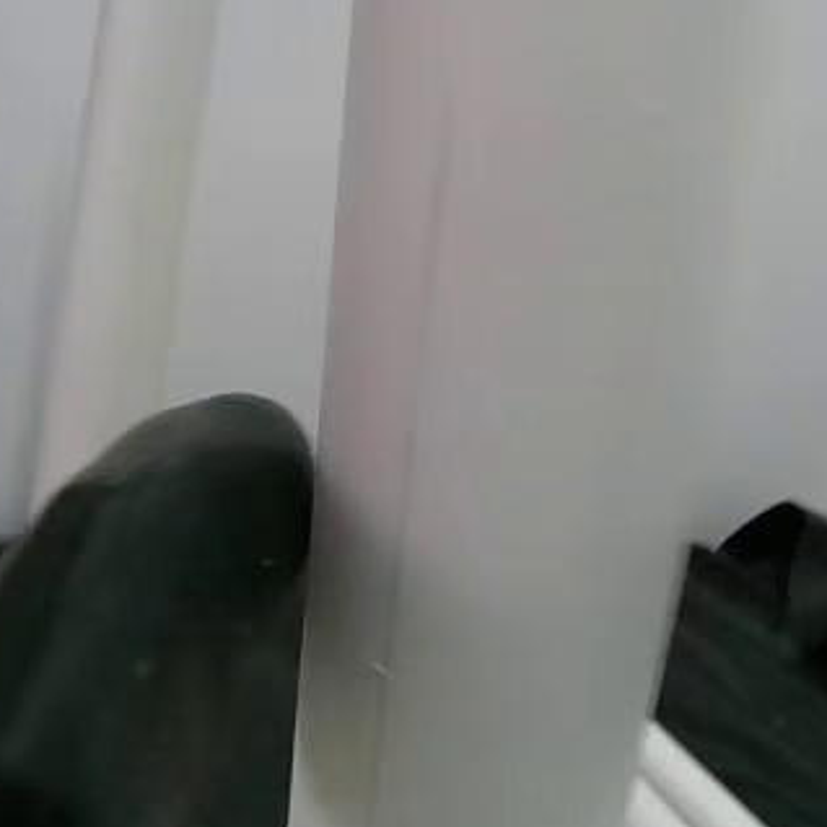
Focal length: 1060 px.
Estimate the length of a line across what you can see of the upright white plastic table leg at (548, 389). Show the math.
True size: about 3.2 cm
Opposite edges: (326, 371), (690, 401)
Size in the image = sqrt((690 - 326)^2 + (401 - 371)^2) = 365 px
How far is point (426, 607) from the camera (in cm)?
8.6
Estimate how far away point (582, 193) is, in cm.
7.9
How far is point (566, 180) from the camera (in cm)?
7.9
